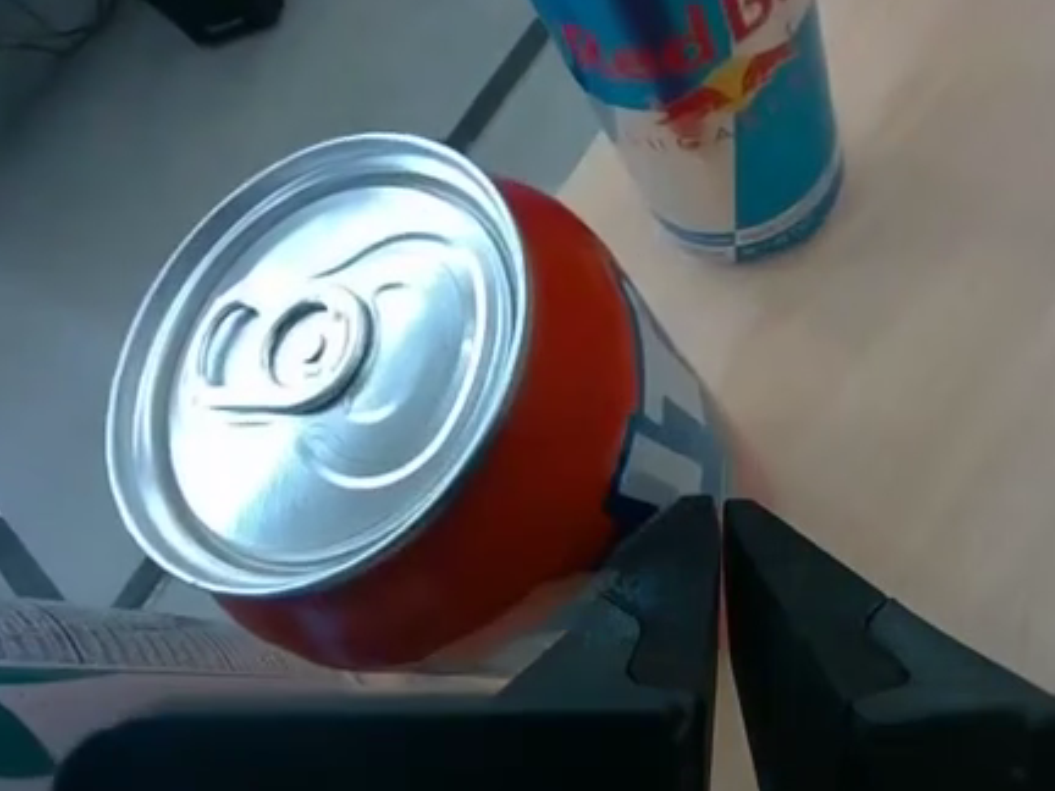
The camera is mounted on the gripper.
If the orange can near (413, 413) shifted slightly right in the frame, would the horizontal distance between the orange can near (413, 413) and the Red Bull can near (680, 20) shrink? Yes.
If a vertical line is drawn on the image halfway between the Red Bull can near (680, 20) and the orange can near (413, 413), is the Red Bull can near (680, 20) to its right or left? Right.
